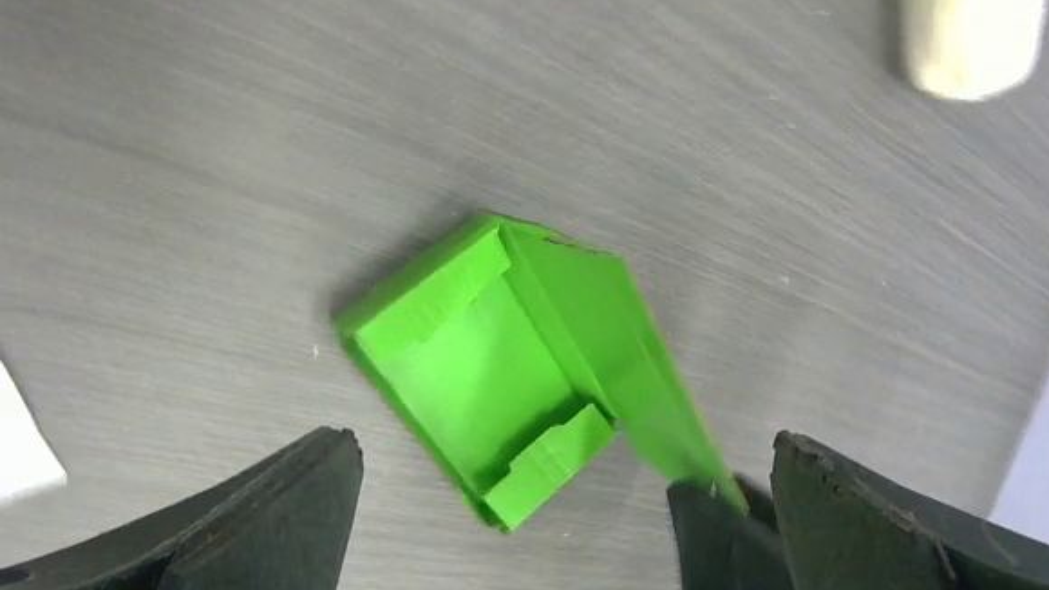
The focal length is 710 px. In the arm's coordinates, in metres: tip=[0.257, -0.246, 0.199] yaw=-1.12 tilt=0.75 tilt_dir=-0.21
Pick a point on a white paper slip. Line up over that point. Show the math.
White paper slip: at (29, 467)
Going straight down, the gripper lands at: (348, 288)
Error right in the picture ≈ -0.123 m
Error up in the picture ≈ -0.055 m
Picture right, in the arm's axes = (cos(yaw), sin(yaw)) = (cos(-1.12), sin(-1.12)) = (0.436, -0.900)
Picture up, in the arm's axes = (-sin(yaw), cos(yaw)) = (0.900, 0.436)
Move = error right × picture right + error up × picture up = -0.123 × (0.436, -0.900) + (-0.055) × (0.900, 0.436) = (-0.103, 0.087) m
Goal = tip + move = (0.257, -0.246) + (-0.103, 0.087) = (0.154, -0.159) m
Length of the move = √((-0.103)² + 0.087²) = 0.135 m
Lined up before the move (within 0.02 m)? 0.135 ≥ 0.02, so no
